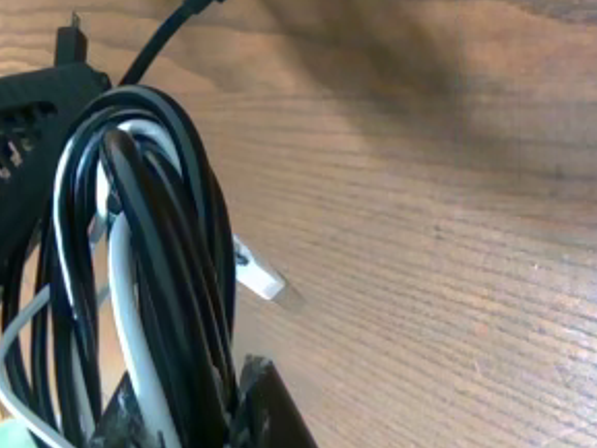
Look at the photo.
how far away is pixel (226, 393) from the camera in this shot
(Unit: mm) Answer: roughly 82 millimetres
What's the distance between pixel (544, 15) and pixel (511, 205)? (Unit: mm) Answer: roughly 42 millimetres
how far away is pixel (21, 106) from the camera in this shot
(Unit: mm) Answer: roughly 169 millimetres
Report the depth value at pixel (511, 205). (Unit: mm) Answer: roughly 158 millimetres
